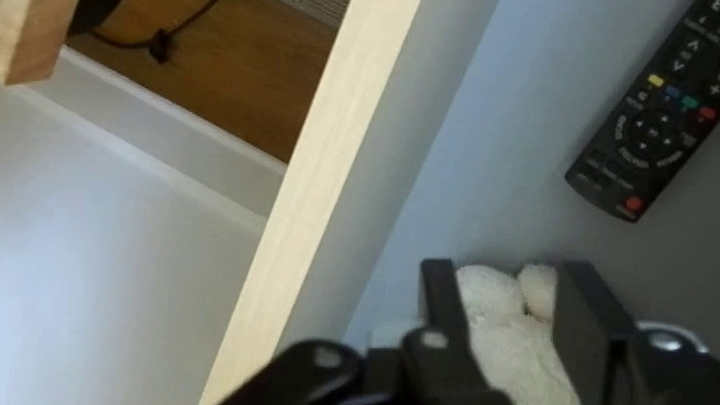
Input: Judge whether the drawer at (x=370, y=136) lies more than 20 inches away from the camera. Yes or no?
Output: no
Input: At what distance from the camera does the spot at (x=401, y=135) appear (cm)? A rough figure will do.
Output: 36 centimeters
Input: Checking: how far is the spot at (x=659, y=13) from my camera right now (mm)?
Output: 401 millimeters
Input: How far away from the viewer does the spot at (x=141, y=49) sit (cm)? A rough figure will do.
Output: 125 centimeters
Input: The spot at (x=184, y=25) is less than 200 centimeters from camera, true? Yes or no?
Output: yes
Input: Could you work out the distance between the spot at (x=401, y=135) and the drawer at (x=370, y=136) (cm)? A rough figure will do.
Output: 6 centimeters
